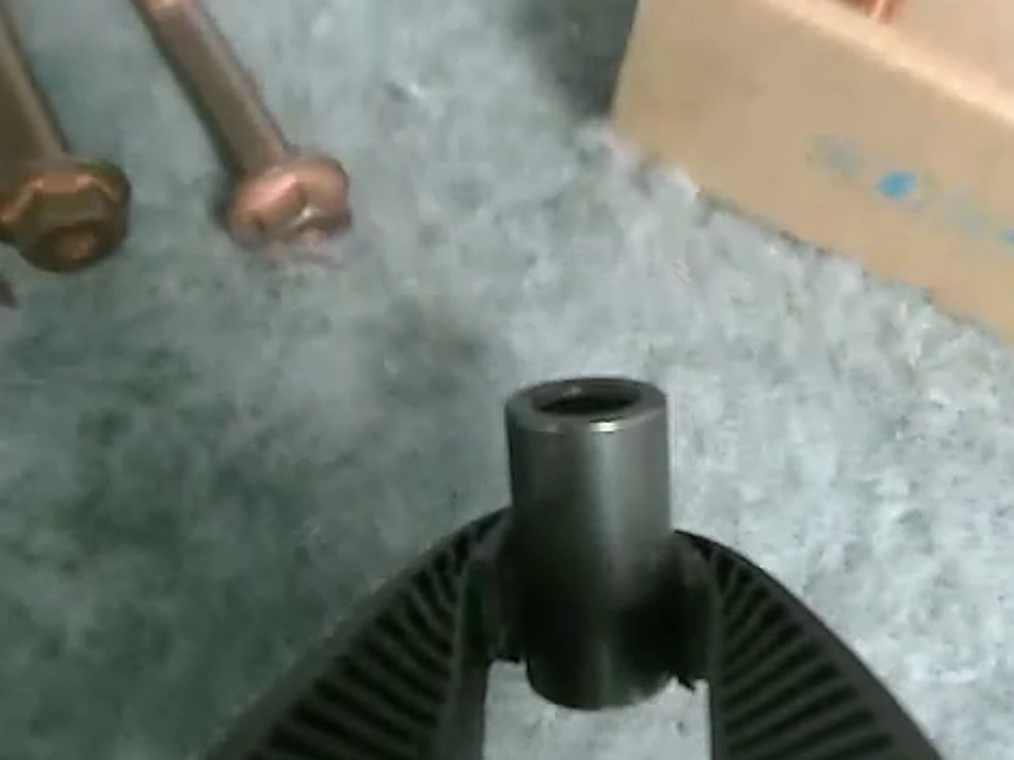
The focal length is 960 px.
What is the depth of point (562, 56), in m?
0.178
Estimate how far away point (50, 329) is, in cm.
14.5
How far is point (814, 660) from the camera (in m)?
0.099
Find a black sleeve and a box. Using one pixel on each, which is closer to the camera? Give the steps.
Black sleeve: pixel (585, 460), depth ≈ 10.8 cm
Box: pixel (965, 195), depth ≈ 14.6 cm
Comparison: 10.8 < 14.6
Closer to the camera: black sleeve
